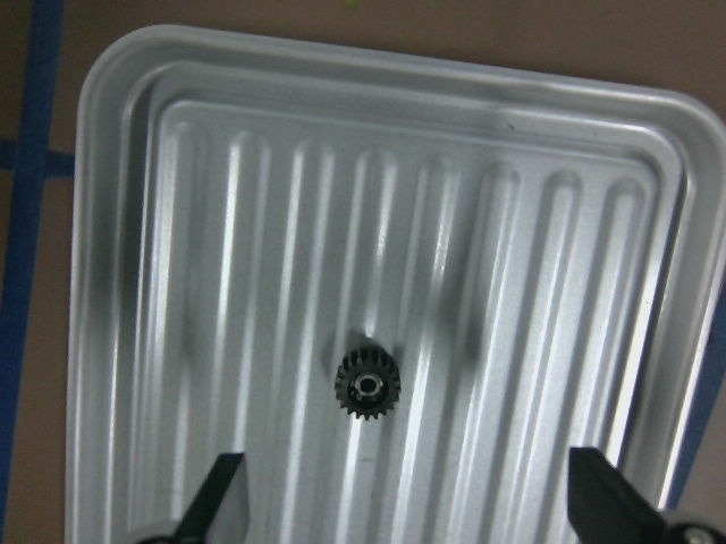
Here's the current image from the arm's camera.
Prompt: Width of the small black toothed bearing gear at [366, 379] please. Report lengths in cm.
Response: approximately 2.1cm

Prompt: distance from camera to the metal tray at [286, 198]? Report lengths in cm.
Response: approximately 17.1cm

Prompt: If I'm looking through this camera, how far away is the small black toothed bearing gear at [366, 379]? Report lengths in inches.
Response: approximately 6.8in

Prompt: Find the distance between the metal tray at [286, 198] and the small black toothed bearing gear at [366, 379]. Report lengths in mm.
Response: approximately 64mm

